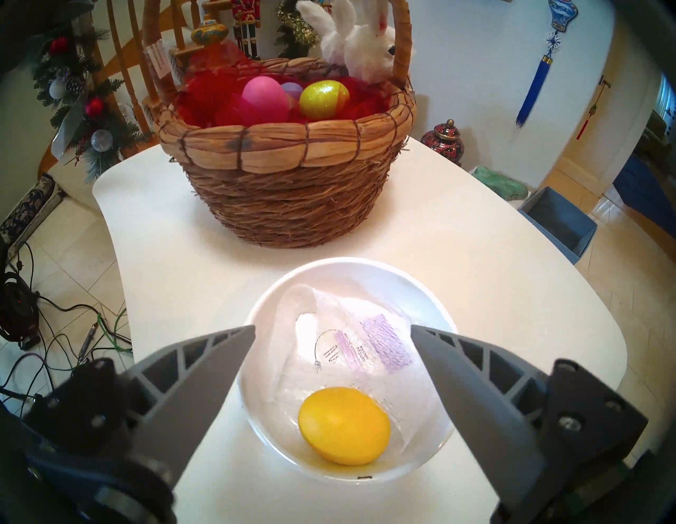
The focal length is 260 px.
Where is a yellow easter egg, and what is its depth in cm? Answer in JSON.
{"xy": [343, 424], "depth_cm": 12.6}
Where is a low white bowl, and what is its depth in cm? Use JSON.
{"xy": [263, 303], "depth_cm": 16.6}
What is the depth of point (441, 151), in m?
1.14
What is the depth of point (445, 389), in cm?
8.4
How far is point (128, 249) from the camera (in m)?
0.26
